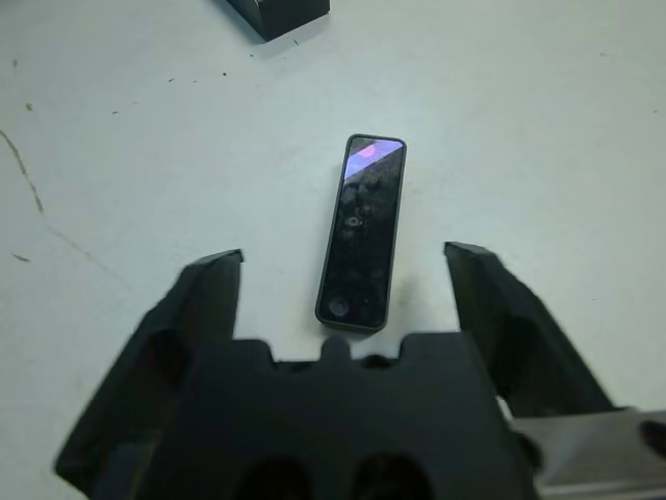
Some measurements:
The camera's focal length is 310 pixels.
Point (57, 254) vs point (104, 117): is the first one farther from the camera? -> Nope
Is point (636, 174) nearer the camera than point (14, 59) is? -> Yep
What's the distance to point (310, 20) from the camera position? Reply in plain English. -> Maybe 0.192 m.
How far from the camera would you say point (610, 266) is? Reply in plain English. -> It's about 0.135 m away.
